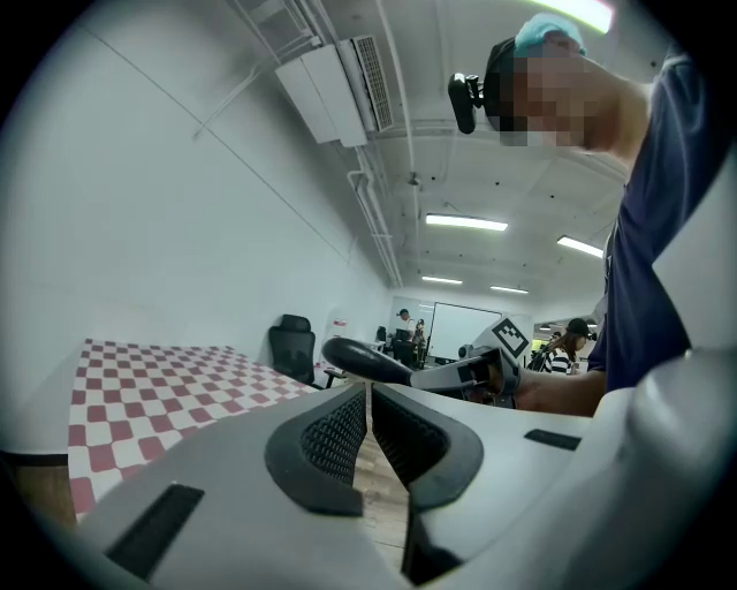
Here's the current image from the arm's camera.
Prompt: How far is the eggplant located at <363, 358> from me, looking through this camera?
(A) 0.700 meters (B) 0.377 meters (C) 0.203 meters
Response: C

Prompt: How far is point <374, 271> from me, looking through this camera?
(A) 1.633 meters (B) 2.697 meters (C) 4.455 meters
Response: C

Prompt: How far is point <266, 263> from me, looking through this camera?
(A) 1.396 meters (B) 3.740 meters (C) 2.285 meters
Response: A

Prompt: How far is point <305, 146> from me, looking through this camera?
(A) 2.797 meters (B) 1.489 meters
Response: B

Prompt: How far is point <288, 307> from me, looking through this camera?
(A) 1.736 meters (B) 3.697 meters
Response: A

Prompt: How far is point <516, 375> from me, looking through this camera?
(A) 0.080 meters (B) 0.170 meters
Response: B

